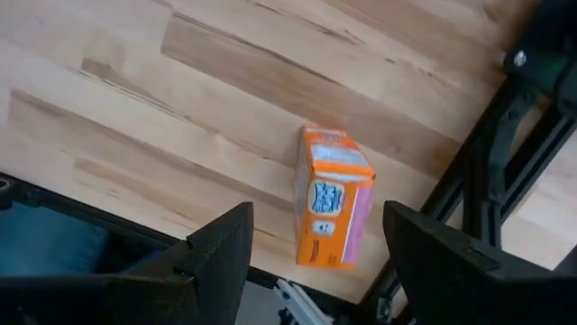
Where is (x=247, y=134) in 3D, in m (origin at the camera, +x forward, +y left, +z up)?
(0.293, 0.046, 0.028)

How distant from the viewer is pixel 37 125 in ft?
0.956

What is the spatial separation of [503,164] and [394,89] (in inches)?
4.57

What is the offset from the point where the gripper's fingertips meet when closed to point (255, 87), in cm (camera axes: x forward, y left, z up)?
(16.8, 4.7, 9.0)

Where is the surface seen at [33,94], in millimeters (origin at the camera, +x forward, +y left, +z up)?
(281, 253, 66)

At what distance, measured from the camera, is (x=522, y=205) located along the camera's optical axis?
0.311 metres

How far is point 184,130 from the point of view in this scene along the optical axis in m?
0.292

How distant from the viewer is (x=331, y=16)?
257 millimetres

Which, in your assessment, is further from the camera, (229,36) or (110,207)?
(110,207)

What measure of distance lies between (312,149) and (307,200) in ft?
0.123

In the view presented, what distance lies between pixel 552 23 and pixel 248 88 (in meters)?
0.260

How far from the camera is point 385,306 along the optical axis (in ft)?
1.074

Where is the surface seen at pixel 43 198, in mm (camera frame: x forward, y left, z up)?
(316, 273, -39)

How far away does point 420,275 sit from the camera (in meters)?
0.081

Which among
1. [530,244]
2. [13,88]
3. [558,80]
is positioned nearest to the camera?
[558,80]

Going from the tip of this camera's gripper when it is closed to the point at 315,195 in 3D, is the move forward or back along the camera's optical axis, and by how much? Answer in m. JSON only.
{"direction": "forward", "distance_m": 0.069}

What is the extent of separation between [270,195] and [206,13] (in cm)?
18.4

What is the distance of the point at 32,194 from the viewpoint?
30.8cm

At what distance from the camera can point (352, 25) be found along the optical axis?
260mm

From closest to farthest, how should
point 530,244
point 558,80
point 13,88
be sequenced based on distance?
point 558,80 < point 13,88 < point 530,244

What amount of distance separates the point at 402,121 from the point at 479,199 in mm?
96

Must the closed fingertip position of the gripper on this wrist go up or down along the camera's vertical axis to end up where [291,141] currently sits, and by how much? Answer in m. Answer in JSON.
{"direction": "up", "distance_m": 0.040}

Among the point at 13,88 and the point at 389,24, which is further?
the point at 13,88

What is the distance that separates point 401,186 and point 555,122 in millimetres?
148

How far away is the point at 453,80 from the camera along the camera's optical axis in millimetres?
274

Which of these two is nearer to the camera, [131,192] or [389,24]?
[389,24]

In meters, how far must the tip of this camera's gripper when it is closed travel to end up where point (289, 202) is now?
0.210
